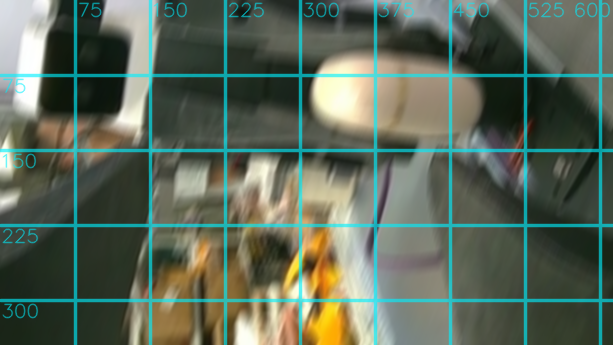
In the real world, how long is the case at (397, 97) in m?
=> ~0.050 meters
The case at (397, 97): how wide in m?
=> ~0.022 meters
